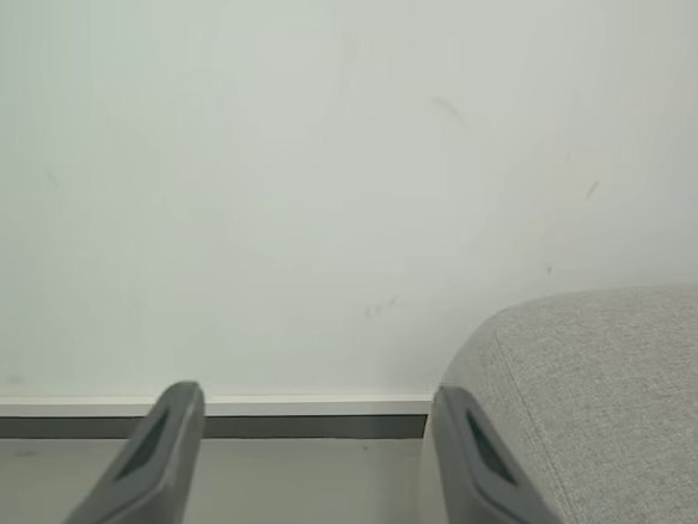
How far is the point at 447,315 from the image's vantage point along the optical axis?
71.1 cm

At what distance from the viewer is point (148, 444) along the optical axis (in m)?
0.091

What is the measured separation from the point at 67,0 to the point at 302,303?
1.249ft

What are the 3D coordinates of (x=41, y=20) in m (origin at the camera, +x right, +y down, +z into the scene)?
(-0.295, -0.229, 0.586)

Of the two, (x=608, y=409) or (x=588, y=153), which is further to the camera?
(x=588, y=153)

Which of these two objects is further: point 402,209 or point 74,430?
point 74,430

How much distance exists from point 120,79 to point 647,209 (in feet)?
1.855

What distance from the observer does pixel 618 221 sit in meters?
0.665

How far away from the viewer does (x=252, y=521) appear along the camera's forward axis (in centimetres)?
65.3

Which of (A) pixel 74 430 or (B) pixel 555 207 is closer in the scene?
(B) pixel 555 207

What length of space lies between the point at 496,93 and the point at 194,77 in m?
0.297

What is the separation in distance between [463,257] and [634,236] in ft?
0.616

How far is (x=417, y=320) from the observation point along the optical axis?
71.3 centimetres

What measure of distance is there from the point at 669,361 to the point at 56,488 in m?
0.703

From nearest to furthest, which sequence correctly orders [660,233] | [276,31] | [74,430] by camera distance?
[276,31] < [660,233] < [74,430]

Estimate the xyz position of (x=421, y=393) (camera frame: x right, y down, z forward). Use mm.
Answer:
(93, 170, 755)

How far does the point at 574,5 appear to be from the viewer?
23.02 inches

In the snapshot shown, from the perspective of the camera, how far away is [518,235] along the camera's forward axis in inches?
26.39

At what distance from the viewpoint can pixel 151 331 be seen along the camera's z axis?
28.16 inches

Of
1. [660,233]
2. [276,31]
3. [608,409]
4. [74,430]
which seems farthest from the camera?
[74,430]

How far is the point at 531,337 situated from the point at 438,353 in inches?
13.11

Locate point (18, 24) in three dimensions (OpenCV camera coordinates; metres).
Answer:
(-0.318, -0.227, 0.586)

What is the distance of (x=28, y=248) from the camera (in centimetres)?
67.3
